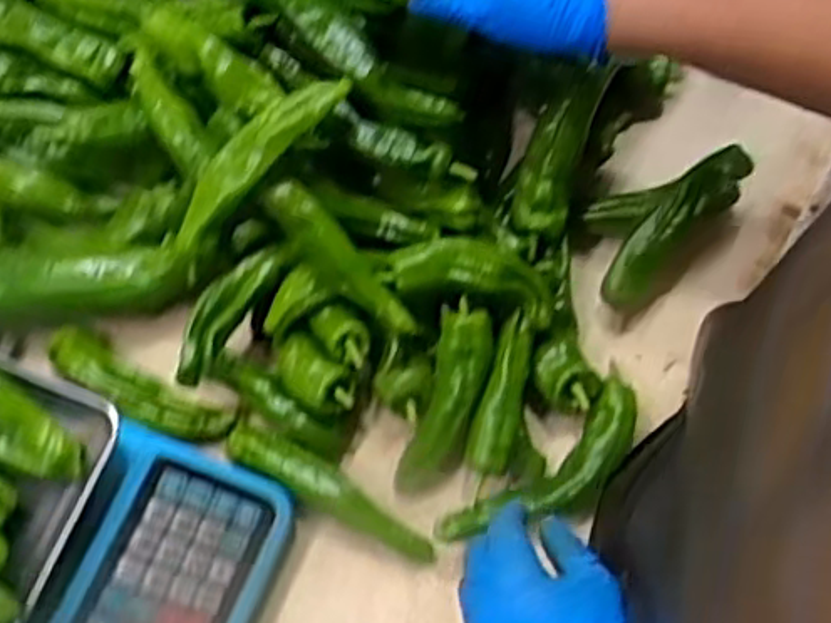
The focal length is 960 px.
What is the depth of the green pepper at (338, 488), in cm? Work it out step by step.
Edges: (228, 434), (435, 555)
Physical span ≈ 16.1 cm
Span in the image = √((435 - 228)² + (555 - 434)²) = 240 px
Distance from the camera = focal length · physical span / span in the image = 960 · 16.1 / 240 = 64.4 cm
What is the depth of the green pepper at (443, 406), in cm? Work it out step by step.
Edges: (464, 295), (411, 494)
Physical span ≈ 13.6 cm
Span in the image = √((464 - 411)² + (494 - 295)²) = 206 px
Distance from the camera = focal length · physical span / span in the image = 960 · 13.6 / 206 = 63.4 cm
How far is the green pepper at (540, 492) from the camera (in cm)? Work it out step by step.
Edges: (447, 541), (629, 385)
Physical span ≈ 16.2 cm
Span in the image = √((629 - 447)² + (541 - 385)²) = 240 px
Distance from the camera = focal length · physical span / span in the image = 960 · 16.2 / 240 = 64.8 cm
